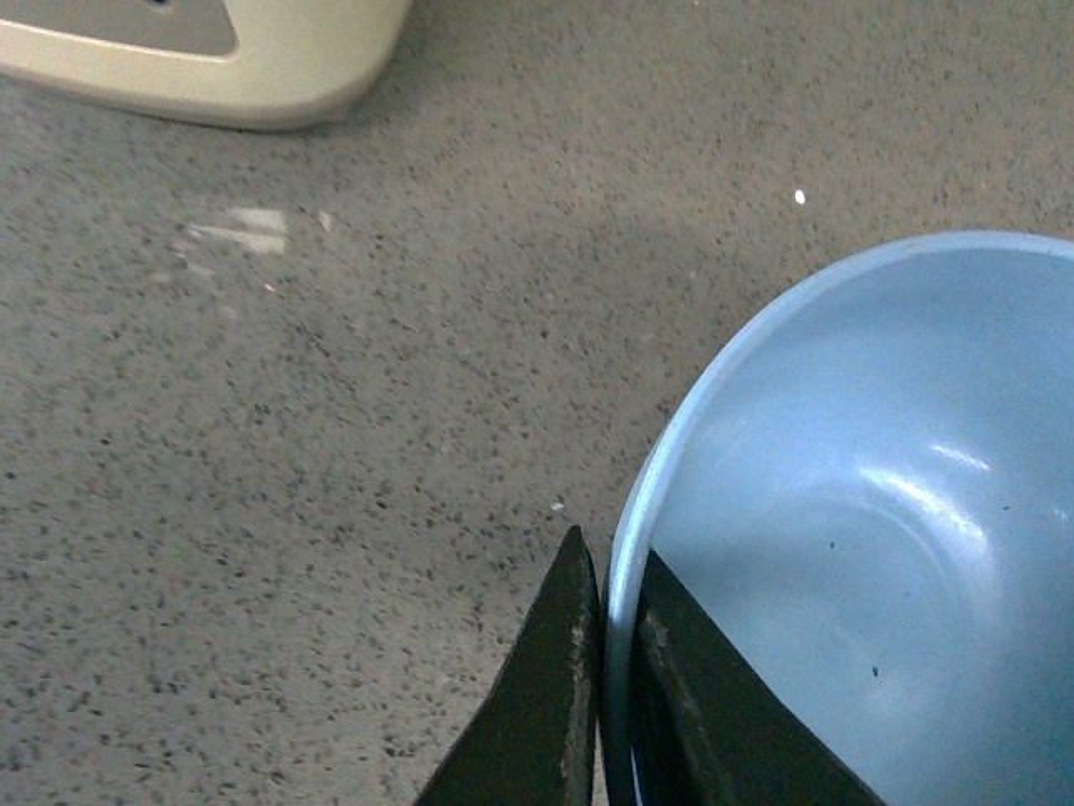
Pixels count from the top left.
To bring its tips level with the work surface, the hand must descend 93 millimetres.
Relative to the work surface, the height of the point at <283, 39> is 53 millimetres.
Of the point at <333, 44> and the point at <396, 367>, the point at <333, 44> is higher.
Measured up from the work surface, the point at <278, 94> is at 34 millimetres.
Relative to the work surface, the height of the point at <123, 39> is 47 millimetres.
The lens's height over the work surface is 194 millimetres.
